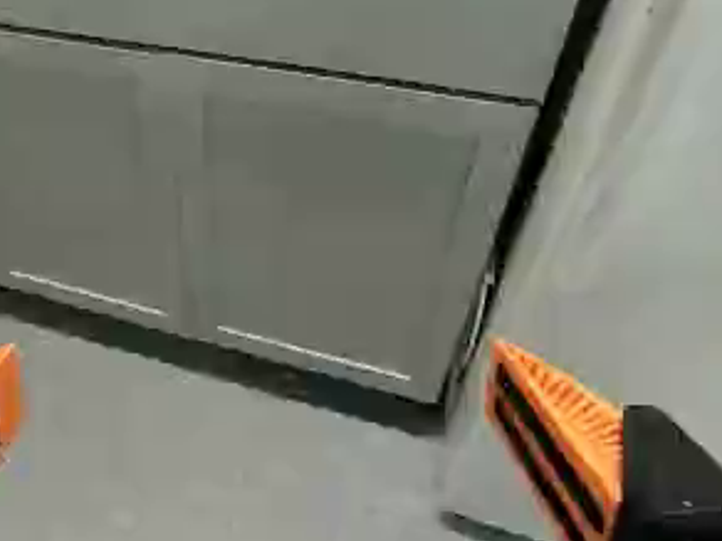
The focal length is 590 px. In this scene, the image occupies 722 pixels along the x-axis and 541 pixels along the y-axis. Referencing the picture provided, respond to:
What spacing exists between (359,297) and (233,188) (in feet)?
0.819

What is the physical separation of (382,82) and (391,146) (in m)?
0.082

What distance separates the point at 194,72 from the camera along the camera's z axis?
0.692m

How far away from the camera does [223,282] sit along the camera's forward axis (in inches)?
36.53

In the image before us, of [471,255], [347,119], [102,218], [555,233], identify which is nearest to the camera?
[555,233]

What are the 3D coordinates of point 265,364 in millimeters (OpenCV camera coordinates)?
(-174, 168, 1061)

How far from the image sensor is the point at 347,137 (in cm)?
72.1

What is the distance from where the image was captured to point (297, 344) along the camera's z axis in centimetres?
99.5

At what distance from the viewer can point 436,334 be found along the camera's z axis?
3.011 feet

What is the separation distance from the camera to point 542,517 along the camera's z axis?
870 mm

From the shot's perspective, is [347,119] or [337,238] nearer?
[347,119]

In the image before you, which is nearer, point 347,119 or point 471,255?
point 347,119

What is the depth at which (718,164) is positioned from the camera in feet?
1.694

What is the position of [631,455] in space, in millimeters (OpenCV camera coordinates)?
(54, 38, 136)

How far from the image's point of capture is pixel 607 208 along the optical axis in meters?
0.565

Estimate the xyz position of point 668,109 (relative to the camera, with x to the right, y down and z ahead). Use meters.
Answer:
(0.231, -0.125, 0.491)

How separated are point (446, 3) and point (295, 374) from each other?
677 millimetres

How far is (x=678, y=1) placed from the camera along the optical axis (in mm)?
436

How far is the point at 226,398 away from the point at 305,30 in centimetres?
63.1

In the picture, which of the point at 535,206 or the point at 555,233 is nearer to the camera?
the point at 555,233

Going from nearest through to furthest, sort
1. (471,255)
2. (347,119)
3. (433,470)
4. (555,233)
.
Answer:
(555,233) < (347,119) < (471,255) < (433,470)

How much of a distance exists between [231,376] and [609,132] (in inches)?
28.89

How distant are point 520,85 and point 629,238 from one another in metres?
0.191
